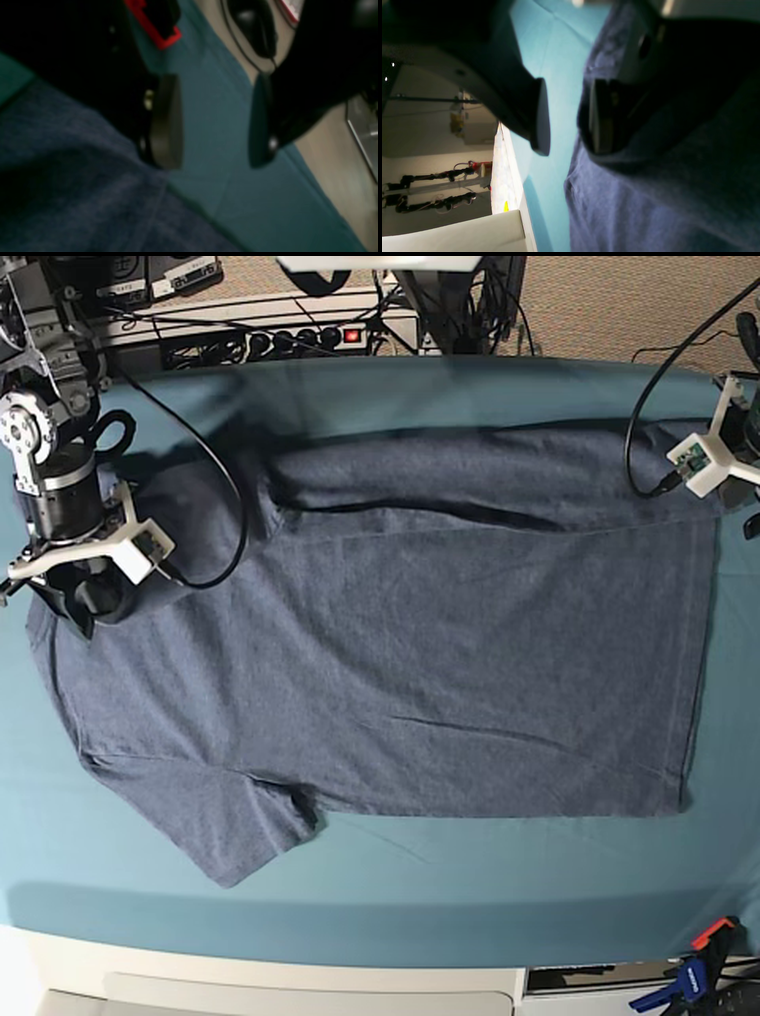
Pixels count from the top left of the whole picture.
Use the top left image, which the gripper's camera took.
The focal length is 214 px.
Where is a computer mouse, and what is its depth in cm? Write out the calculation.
Pixel: (253, 19)
Endpoints: (240, 29), (270, 10)
Size in the image = sqrt((270 - 240)**2 + (29 - 10)**2) = 36 px
Real size ~ 4.8 cm
Distance = focal length * real size / size in the image = 214 * 4.8 / 36 = 28.5 cm
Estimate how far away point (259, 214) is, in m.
0.233
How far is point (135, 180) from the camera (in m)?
0.145
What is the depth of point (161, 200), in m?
0.155
